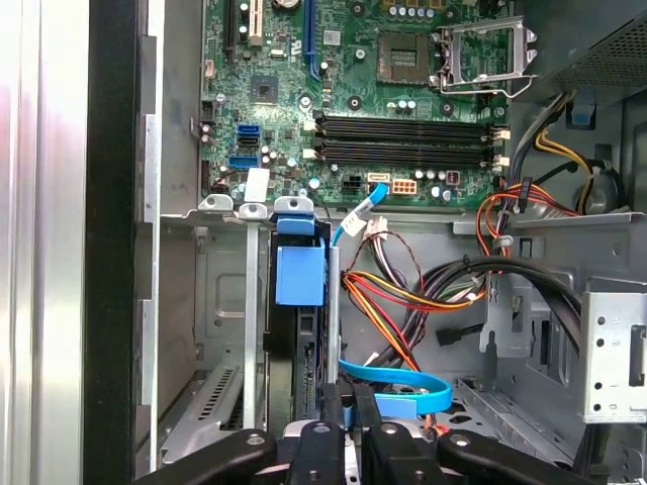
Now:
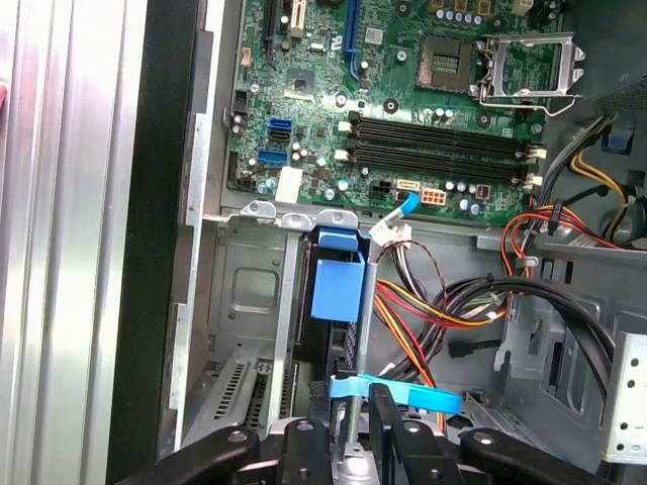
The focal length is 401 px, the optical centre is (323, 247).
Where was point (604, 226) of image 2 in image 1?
[576, 201]
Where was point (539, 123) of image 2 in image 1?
[501, 106]
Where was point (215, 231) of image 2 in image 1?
[195, 240]
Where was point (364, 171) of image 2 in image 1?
[333, 167]
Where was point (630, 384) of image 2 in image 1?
[599, 343]
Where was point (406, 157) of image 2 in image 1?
[374, 150]
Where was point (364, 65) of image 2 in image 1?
[324, 65]
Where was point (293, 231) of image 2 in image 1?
[251, 221]
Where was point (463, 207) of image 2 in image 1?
[435, 194]
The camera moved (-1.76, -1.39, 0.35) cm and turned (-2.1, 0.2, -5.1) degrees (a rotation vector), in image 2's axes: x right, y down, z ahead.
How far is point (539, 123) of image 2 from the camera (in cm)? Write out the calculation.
In image 1: (501, 106)
Lens distortion: small
With the camera's turn undone = (501, 106) rotated by (2.1, -0.2, 5.1) degrees = (514, 106)
Disparity in x = 514 - 539 = -25 px
Pixels from centre = 514 - 323 = 191 px
Depth = (focal length * move right - pixels from centre * move ahead) / disparity = (401 * (-1.76) - 191 * 0.35) / (-25) = (-705.76 - 66.85) / (-25) = -772.61 / (-25) = 30.9 cm
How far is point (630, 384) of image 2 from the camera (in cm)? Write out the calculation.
In image 1: (599, 343)
Lens distortion: small
With the camera's turn undone = (599, 343) rotated by (2.1, -0.2, 5.1) degrees = (586, 351)
Disparity in x = 586 - 630 = -44 px
Pixels from centre = 586 - 323 = 263 px
Depth = (focal length * move right - pixels from centre * move ahead) / disparity = (401 * (-1.76) - 263 * 0.35) / (-44) = (-705.76 - 92.05) / (-44) = -797.81 / (-44) = 18.1 cm
